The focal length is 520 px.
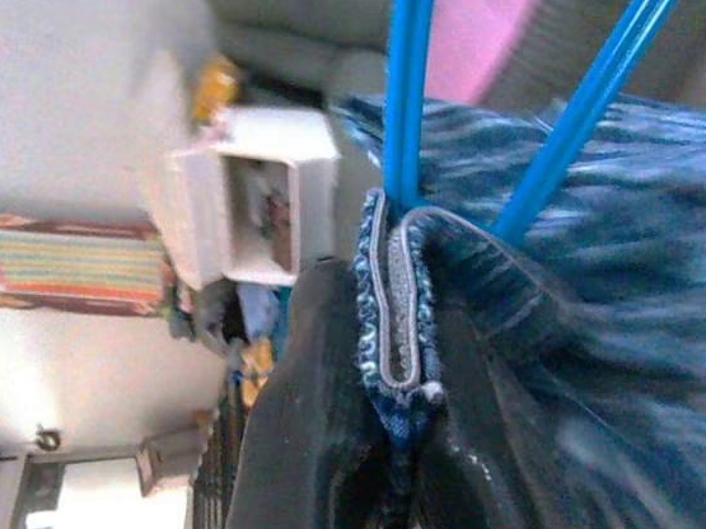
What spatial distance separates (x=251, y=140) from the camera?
1112 mm

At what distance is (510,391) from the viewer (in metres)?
0.063

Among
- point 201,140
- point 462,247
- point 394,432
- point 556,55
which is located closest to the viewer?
point 394,432

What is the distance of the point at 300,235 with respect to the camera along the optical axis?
114.8cm

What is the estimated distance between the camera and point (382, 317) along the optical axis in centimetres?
6.9

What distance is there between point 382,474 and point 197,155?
3.545 ft

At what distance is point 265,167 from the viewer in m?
1.190

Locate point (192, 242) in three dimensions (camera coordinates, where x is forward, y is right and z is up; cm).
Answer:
(113.6, -35.7, 5.0)

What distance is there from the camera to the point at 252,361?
53.68 inches

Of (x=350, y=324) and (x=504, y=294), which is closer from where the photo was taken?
(x=350, y=324)

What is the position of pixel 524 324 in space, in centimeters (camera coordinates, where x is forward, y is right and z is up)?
(9.2, 3.1, -1.1)

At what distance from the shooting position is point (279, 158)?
1058mm

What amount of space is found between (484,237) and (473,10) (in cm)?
88.6

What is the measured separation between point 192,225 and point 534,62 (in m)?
0.749

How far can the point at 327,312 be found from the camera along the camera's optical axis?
0.072 meters

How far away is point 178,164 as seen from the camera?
1039 millimetres

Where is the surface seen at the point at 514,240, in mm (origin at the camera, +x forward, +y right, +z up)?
(98, 31, 4)

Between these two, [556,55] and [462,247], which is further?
[556,55]

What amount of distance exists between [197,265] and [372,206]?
1.143 m

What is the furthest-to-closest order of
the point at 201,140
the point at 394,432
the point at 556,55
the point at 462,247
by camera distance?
the point at 201,140 > the point at 556,55 > the point at 462,247 > the point at 394,432

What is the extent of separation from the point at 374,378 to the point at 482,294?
3.4 cm

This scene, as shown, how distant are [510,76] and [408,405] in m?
0.809
